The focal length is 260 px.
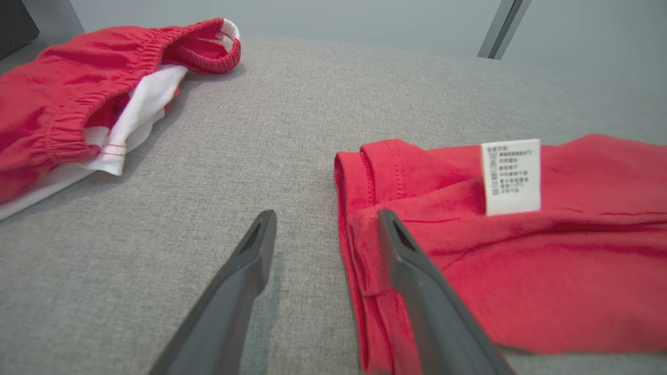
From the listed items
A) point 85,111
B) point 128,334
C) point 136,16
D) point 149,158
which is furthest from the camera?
point 136,16

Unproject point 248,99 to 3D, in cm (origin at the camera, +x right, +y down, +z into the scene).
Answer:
(-6.7, -6.7, 20.8)

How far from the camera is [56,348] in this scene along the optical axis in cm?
9.5

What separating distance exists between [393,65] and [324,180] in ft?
0.615

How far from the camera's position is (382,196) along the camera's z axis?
0.125 m

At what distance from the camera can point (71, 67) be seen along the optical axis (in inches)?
7.01

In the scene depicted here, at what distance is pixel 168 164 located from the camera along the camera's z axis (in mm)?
156

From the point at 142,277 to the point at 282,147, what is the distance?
101 mm

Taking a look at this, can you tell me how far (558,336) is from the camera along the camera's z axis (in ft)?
0.330

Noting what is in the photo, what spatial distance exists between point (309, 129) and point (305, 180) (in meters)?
0.048

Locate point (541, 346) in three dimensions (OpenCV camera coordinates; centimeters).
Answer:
(8.4, 6.6, 10.0)

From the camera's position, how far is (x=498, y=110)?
0.712 ft

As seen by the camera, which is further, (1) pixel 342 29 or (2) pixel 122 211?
(1) pixel 342 29

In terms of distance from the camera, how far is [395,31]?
1.845 feet

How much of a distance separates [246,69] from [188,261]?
0.193 m

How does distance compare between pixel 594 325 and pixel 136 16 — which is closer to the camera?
pixel 594 325

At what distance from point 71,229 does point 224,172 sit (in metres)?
0.080

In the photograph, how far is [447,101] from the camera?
22.1cm

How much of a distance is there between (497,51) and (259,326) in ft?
2.420

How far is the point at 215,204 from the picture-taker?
0.139 meters

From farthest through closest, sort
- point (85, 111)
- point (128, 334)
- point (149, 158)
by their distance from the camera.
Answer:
point (149, 158)
point (85, 111)
point (128, 334)

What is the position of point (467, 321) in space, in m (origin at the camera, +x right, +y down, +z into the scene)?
(0.032, 0.032, 0.060)

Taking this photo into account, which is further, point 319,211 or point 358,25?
point 358,25
